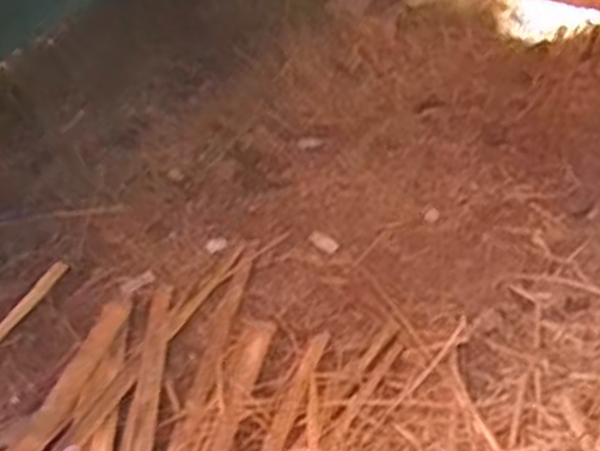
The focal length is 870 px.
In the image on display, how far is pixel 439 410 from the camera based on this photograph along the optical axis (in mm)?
990

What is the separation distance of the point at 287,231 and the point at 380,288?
179mm

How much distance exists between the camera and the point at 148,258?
126.1 cm

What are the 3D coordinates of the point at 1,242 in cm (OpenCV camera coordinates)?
(-43.6, 2.5, 125.7)

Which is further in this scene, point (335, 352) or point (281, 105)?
point (281, 105)

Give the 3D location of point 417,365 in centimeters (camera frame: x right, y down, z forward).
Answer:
(14.4, 17.1, 105.4)

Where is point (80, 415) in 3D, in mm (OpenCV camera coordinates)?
(-262, 226, 1011)

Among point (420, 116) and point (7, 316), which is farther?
point (420, 116)

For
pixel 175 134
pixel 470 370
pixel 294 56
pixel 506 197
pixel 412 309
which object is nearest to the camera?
pixel 470 370

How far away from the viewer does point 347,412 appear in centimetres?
99.3

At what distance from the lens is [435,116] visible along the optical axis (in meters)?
1.49

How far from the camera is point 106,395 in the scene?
103.6 centimetres

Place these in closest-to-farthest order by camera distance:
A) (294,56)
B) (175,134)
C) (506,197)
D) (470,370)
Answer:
(470,370), (506,197), (175,134), (294,56)

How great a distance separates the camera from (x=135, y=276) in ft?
4.07

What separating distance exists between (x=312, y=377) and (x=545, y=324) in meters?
0.31

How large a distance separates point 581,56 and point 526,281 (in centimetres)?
56.1

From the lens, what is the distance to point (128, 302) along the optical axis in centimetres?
116.2

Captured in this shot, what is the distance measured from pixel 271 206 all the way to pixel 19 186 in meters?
0.40

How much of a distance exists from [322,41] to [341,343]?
739 mm

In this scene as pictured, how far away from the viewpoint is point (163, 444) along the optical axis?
979 mm

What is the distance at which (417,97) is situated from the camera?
1.54m

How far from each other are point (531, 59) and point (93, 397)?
99.0 cm

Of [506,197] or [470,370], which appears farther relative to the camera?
[506,197]
